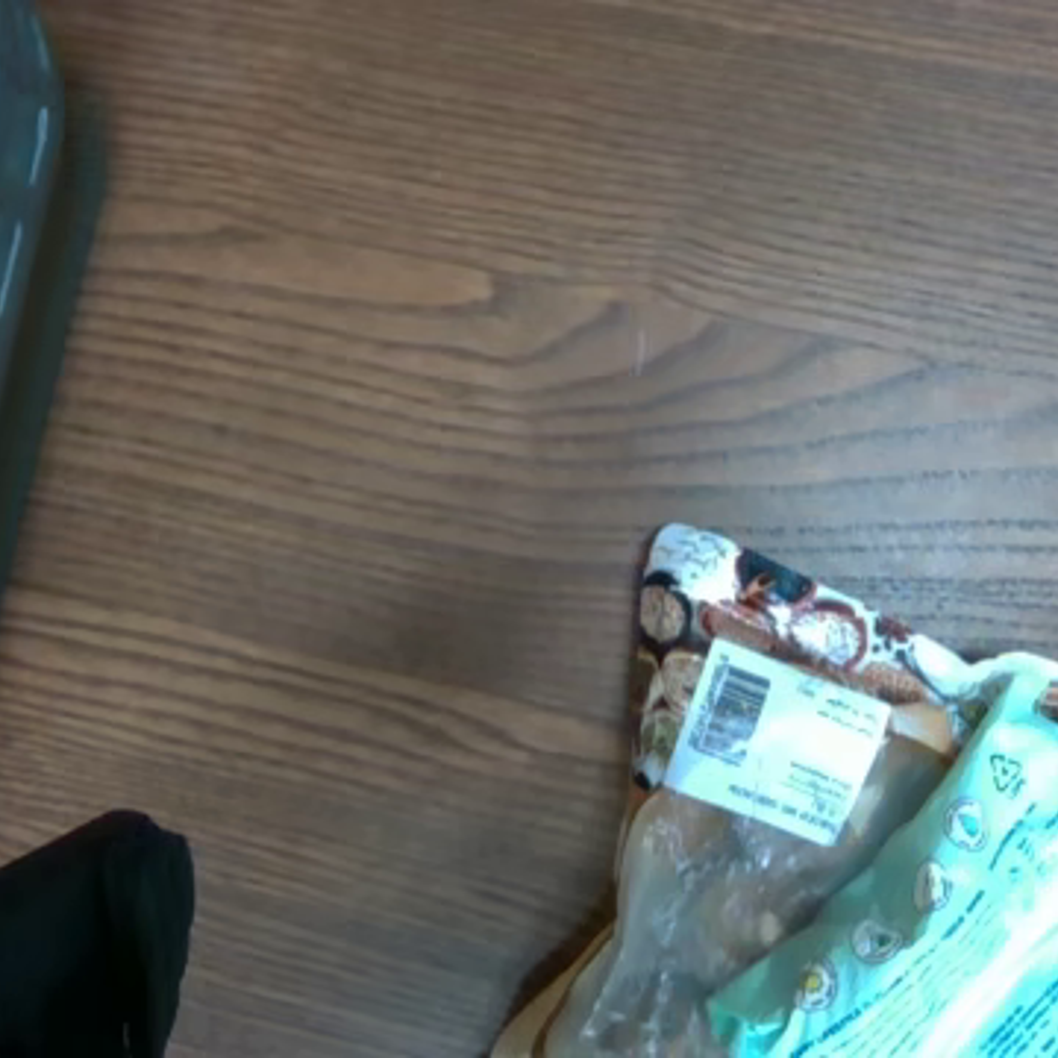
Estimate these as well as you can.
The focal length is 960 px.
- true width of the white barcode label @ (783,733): 0.048m
